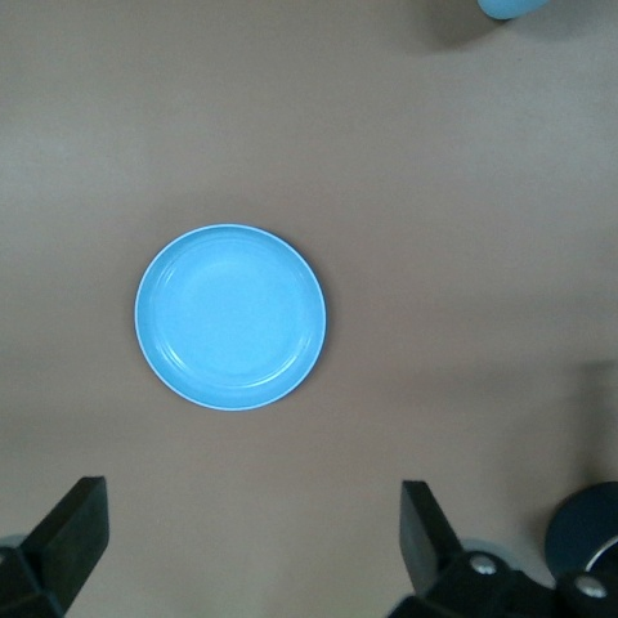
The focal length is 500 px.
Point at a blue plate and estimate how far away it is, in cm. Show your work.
Location: (229, 314)
Edge pixels: (135, 317), (325, 317)
Size in the image = 325 − 135 = 190 px
Real size ≈ 20.0 cm
Depth = focal length × real size ÷ size in the image = 500 × 20.0 ÷ 190 = 52.6 cm
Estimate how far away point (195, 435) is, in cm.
57.4
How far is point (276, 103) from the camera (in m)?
0.501
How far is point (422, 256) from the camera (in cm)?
52.9
